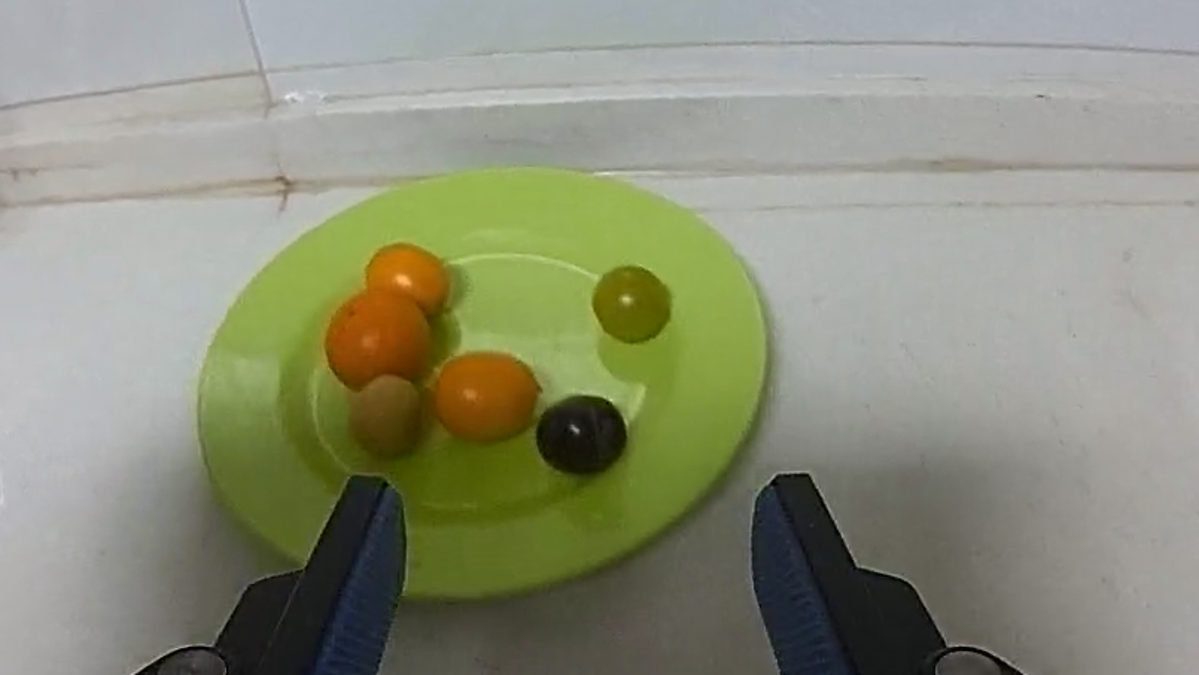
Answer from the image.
- In a horizontally mirrored copy of this shot, the small orange at column 379, row 331 sits on which side of the dark fruit at column 584, row 432, left or right?
- right
- If someone who confuses left with right were asked to point at the object on the left here, which would they point at, the dark fruit at column 584, row 432 or the small orange at column 379, row 331?
- the dark fruit
